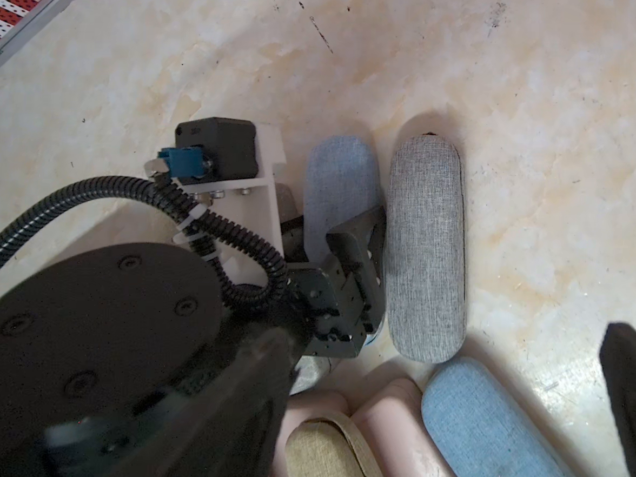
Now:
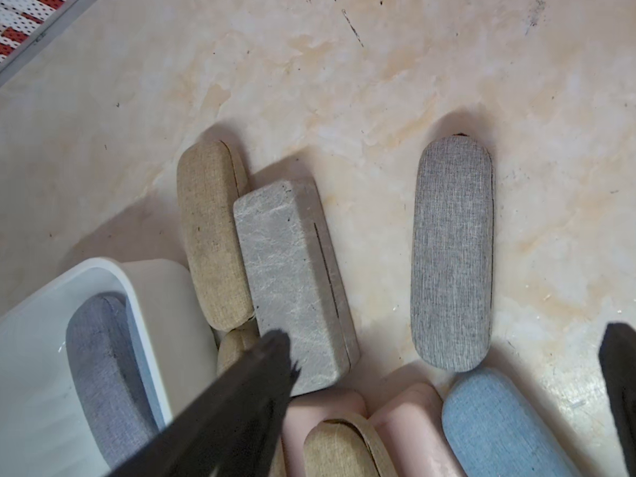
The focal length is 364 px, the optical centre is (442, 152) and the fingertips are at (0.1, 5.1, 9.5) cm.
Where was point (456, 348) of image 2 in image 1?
[432, 339]
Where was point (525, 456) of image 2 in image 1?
[501, 438]
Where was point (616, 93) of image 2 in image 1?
[574, 88]
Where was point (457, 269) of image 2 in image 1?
[430, 263]
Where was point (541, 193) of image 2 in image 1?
[508, 186]
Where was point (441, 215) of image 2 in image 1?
[412, 212]
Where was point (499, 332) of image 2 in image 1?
[474, 322]
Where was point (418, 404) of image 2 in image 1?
[398, 398]
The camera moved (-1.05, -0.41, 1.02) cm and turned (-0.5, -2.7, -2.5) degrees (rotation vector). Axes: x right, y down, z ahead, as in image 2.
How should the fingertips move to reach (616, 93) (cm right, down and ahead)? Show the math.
In image 1: (574, 88)
Lens distortion: small
Without the rotation = (574, 88) rotated by (0.5, 2.7, 2.5) degrees = (597, 90)
Disparity in x = 597 − 616 = -19 px
Pixels from centre = 597 − 442 = 155 px
Depth = (focal length × move right − pixels from centre × move ahead) ÷ disparity = (364 × (-1.05) − 155 × 1.02) ÷ (-19) = (-382.2 − 158.1) ÷ (-19) = -540.3 ÷ (-19) = 28.4 cm
Right of the camera ≈ 13.5 cm
Down from the camera ≈ -4.3 cm
Offset = (right, down, depth) − fingertips = (13.5, -4.3, 28.4) − (0.1, 5.1, 9.5) = (13.4, -9.4, 18.9) cm
If I closed now, would that point be between the fingertips? no
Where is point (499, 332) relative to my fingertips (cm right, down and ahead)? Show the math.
In image 1: (474, 322)
Lens distortion: small
Without the rotation = (474, 322) rotated by (0.5, 2.7, 2.5) degrees = (484, 321)
Disparity in x = 484 − 499 = -15 px
Pixels from centre = 484 − 442 = 42 px
Depth = (focal length × move right − pixels from centre × move ahead) ÷ disparity = (364 × (-1.05) − 42 × 1.02) ÷ (-15) = (-382.2 − 42.84) ÷ (-15) = -425.04 ÷ (-15) = 28.3 cm
Right of the camera ≈ 4.4 cm
Down from the camera ≈ 13.0 cm
Offset = (right, down, depth) − fingertips = (4.4, 13.0, 28.3) − (0.1, 5.1, 9.5) = (4.3, 7.9, 18.8) cm
If I closed now, would that point be between the fingertips? no
